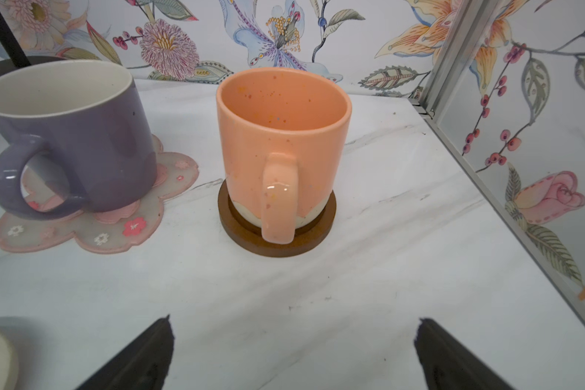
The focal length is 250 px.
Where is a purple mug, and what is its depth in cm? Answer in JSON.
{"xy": [74, 137], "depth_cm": 16.0}
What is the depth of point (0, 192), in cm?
13.8
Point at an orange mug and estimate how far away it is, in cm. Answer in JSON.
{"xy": [281, 137], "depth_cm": 13.4}
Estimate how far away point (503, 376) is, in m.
0.157
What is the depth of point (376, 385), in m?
0.147
